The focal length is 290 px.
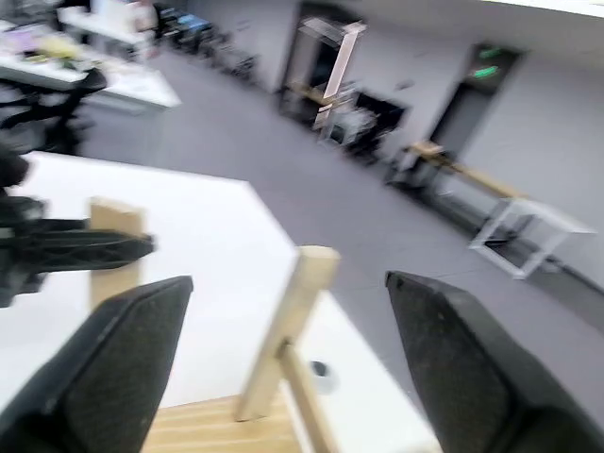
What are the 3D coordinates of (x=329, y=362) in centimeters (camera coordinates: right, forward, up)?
(4.7, 45.6, -18.6)

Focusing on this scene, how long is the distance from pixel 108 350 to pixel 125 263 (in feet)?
0.60

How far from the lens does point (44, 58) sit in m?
1.36

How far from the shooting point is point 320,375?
433mm

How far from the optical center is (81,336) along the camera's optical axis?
6.1cm

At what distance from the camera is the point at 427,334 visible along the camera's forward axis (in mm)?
74

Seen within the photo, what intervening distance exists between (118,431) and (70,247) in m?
0.18

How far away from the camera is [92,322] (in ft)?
0.21

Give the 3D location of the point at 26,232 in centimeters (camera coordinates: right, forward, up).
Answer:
(-17.9, 18.7, 0.9)

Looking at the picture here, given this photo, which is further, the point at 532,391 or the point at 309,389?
the point at 309,389

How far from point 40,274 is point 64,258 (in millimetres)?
25

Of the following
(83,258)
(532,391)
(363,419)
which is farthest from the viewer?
(363,419)

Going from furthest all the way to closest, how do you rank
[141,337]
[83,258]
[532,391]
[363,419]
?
[363,419]
[83,258]
[141,337]
[532,391]

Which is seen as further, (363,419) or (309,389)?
(363,419)

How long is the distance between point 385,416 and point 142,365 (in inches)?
17.14

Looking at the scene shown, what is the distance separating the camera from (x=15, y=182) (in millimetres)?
211

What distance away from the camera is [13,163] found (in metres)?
0.21

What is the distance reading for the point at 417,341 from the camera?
0.08m

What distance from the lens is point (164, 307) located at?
80 millimetres

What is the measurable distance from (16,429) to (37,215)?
0.703ft

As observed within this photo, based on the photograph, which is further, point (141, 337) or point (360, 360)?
point (360, 360)

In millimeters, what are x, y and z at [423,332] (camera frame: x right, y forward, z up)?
(32, 76, -23)
